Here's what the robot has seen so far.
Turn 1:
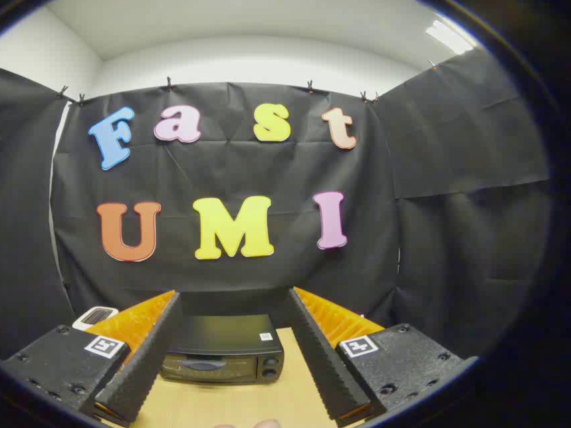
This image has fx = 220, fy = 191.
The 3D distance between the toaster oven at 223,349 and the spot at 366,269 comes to 87cm.
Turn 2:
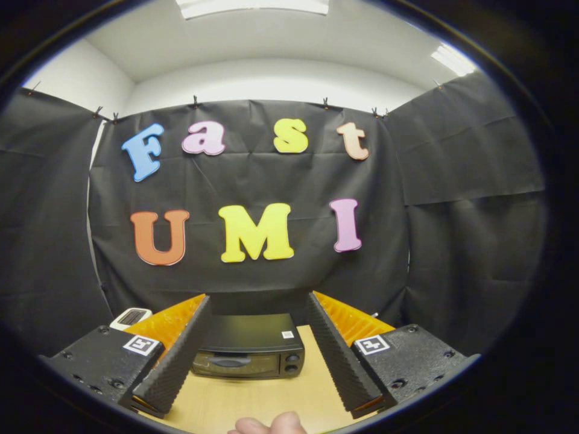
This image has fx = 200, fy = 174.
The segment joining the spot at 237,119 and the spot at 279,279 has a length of 104cm.
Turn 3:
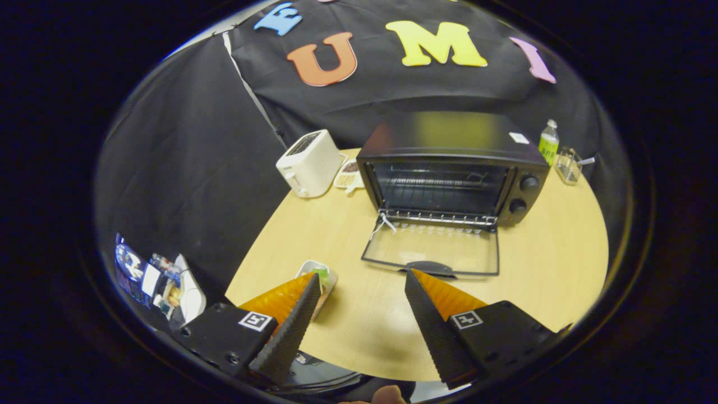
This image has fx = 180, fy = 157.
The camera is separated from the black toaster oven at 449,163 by 24cm.
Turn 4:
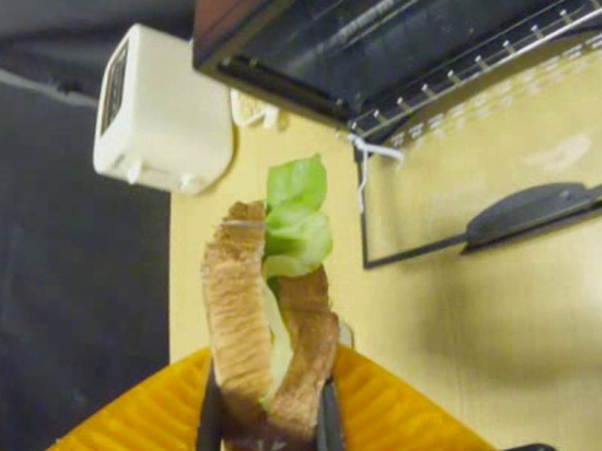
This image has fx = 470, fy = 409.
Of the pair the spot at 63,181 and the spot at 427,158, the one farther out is the spot at 63,181.
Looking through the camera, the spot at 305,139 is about 50cm away.
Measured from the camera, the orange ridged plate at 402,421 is 10cm away.
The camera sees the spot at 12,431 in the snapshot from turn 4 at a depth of 74cm.
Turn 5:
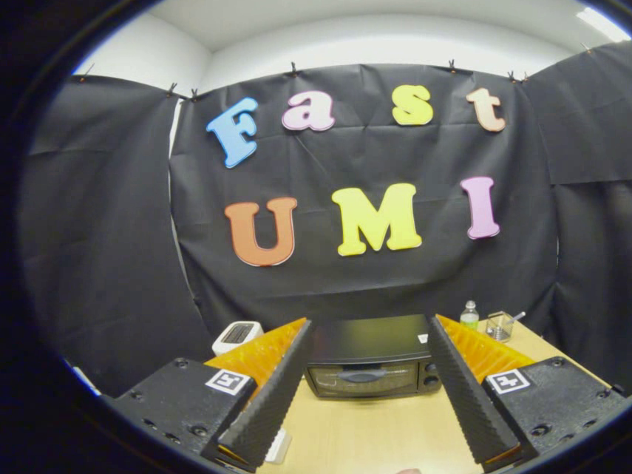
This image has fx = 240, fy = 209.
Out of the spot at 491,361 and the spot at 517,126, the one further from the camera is the spot at 517,126.
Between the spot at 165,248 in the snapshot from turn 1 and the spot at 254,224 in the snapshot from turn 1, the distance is 41cm.
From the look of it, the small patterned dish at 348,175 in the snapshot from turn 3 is 56cm from the camera.
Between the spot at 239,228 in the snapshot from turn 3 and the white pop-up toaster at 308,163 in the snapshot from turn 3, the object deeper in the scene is the spot at 239,228 in the snapshot from turn 3.
